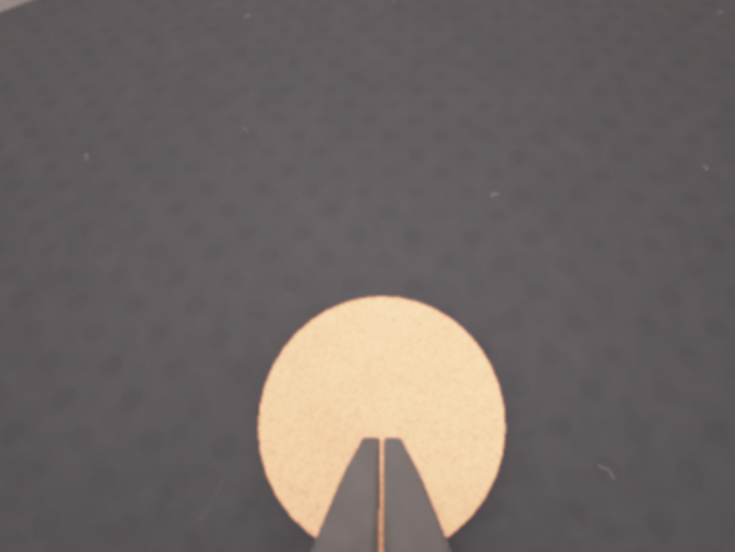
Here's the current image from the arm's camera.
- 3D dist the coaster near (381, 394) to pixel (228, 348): 7 centimeters
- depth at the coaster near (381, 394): 14 centimeters
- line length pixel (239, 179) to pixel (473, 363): 16 centimeters
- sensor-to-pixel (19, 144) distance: 24 centimeters
